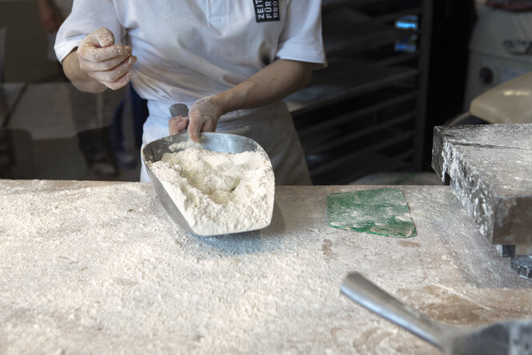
How long does the metal tool handle near [393, 309] measure from end to end in centimetres? No need to be exact. Return JSON.
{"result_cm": 13}
Does the metal scoop near [206, 143] surpass 9 cm in width? Return JSON.
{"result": true}
